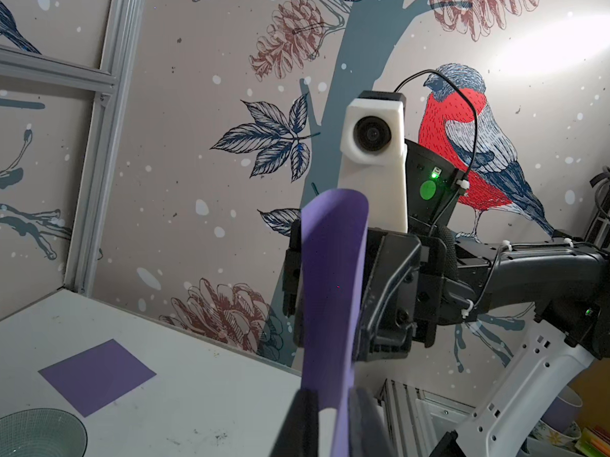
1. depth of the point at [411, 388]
80.3 centimeters
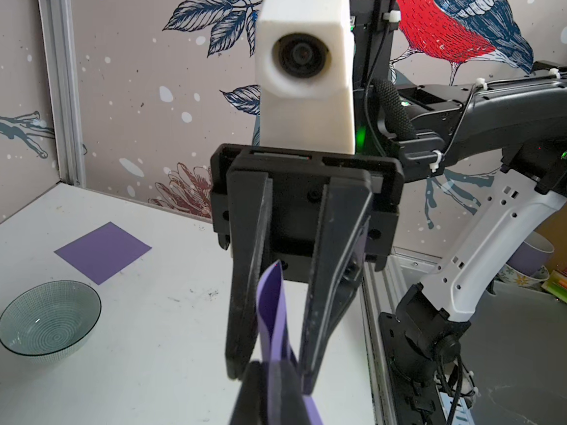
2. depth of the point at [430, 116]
25.8 centimeters
